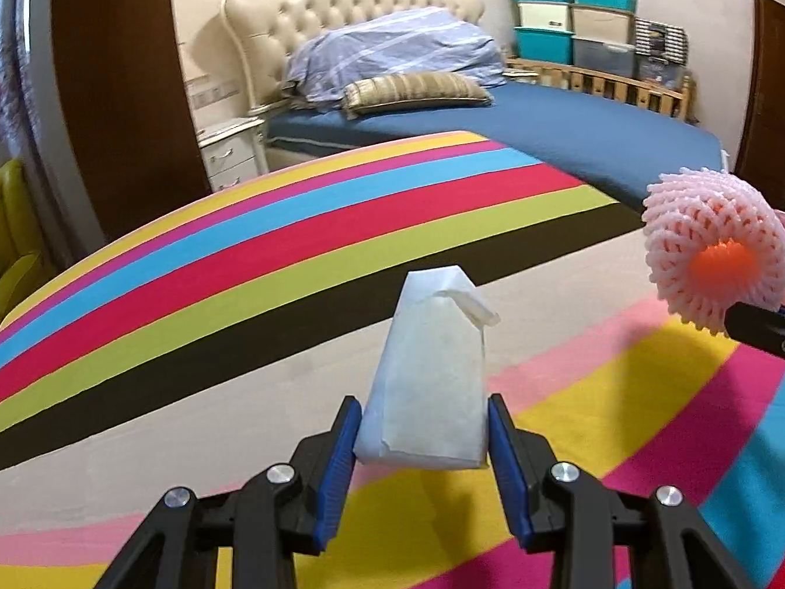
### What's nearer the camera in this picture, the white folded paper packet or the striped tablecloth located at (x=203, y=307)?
the white folded paper packet

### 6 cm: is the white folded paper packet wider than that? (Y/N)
N

